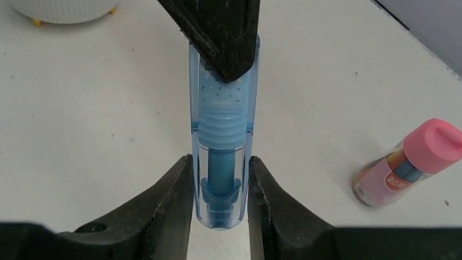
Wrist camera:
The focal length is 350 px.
[request] If I drew a straight line from the blue pen located at (222, 107) to the pink cap located at (435, 145), how long would it be? Use a full sentence.
[reply] Measured in 3D, the distance from the blue pen located at (222, 107) to the pink cap located at (435, 145) is 23.6cm.
